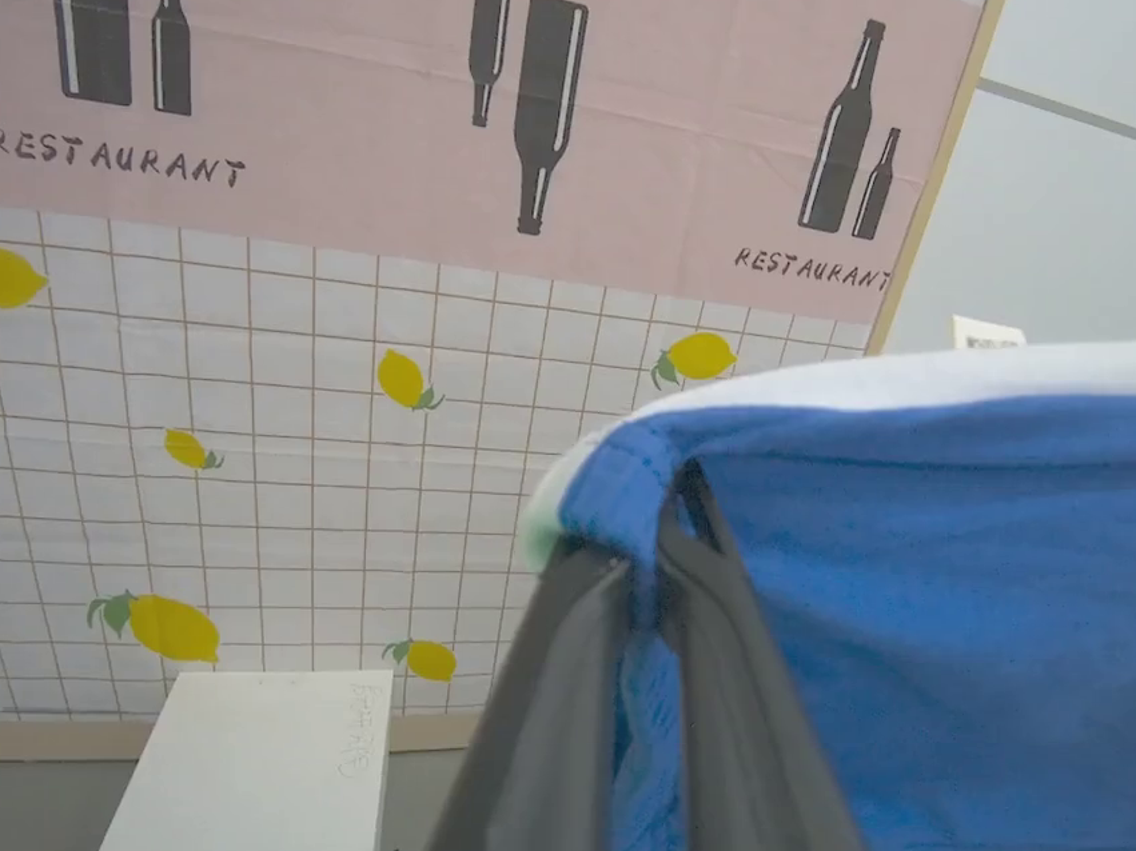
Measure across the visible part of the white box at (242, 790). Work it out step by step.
Real size ≈ 21.9 cm
Edge pixels: (124, 790), (383, 790)
Apparent size = 383 - 124 = 259 px
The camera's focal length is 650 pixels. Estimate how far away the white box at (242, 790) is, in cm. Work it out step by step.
Distance = focal length × real size / apparent size = 650 × 21.9 / 259 = 55.0 cm
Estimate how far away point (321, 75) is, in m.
0.468
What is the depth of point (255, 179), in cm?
48.6
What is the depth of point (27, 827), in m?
0.618
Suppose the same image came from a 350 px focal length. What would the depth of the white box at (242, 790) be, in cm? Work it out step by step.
Distance = focal length × real size / apparent size = 350 × 21.9 / 259 = 29.6 cm
